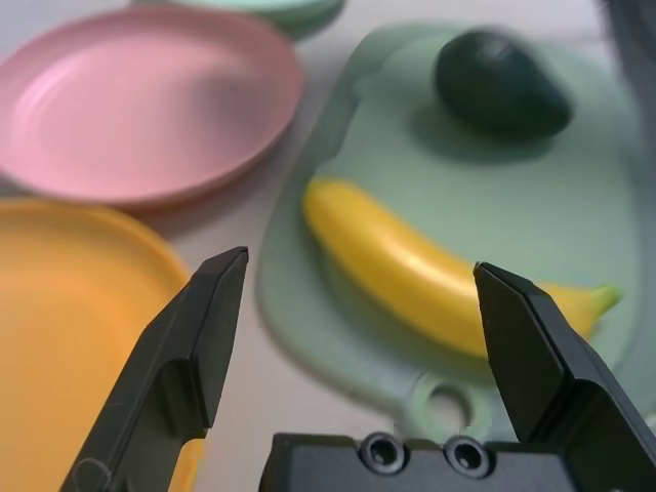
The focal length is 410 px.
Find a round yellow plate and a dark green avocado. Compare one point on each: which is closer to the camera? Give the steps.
Round yellow plate: at (87, 276), depth ≈ 19.7 cm
Dark green avocado: at (490, 82), depth ≈ 24.2 cm
Compare the depths: 19.7 < 24.2
Answer: round yellow plate
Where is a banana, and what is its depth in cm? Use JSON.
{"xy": [424, 284], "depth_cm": 17.1}
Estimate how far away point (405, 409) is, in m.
0.172
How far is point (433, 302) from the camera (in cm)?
16.9
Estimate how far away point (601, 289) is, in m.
0.181
